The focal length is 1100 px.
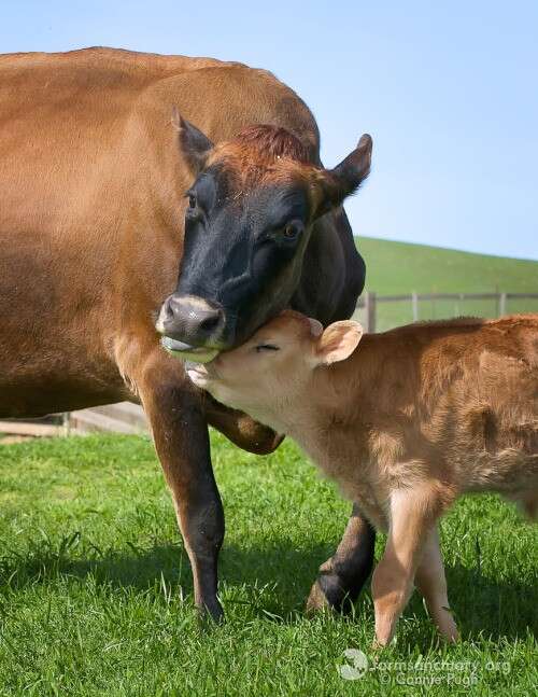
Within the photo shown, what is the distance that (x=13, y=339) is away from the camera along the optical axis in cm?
618

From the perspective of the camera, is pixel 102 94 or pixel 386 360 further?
pixel 102 94

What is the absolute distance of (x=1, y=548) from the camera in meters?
7.43

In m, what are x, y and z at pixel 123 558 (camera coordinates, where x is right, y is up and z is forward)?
(-0.91, -1.31, 6.88)

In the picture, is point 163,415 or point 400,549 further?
point 163,415

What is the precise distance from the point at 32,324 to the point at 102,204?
78 centimetres

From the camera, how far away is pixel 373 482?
186 inches

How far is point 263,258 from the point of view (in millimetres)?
4773

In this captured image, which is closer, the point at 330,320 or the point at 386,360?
the point at 386,360

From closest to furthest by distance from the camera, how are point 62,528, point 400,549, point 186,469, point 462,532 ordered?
point 400,549 < point 186,469 < point 462,532 < point 62,528

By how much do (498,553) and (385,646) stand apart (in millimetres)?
1935

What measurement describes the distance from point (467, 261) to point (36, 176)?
54916mm

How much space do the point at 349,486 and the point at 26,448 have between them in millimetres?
9855

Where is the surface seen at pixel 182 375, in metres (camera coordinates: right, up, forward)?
(-0.43, -0.13, 5.47)

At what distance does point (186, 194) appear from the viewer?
4.96m

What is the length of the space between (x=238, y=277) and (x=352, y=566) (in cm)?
196

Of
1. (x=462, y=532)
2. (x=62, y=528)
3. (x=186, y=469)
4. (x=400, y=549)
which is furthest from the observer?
(x=62, y=528)

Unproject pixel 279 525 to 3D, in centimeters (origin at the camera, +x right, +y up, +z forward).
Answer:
(7, -120, 747)

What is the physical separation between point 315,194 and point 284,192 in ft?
0.83

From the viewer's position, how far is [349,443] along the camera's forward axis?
4.78 m

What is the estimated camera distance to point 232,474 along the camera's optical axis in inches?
379

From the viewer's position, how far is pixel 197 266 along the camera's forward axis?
4.64 m

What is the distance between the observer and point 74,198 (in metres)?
6.12
